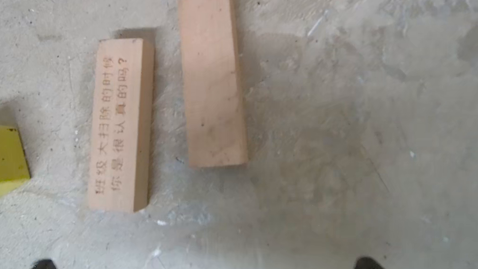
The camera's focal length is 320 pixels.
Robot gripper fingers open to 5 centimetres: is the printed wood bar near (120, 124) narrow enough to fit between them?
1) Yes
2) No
1
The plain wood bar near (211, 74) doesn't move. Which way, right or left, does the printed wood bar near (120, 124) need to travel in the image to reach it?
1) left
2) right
2
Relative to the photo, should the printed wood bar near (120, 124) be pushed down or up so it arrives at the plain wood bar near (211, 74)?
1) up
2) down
1
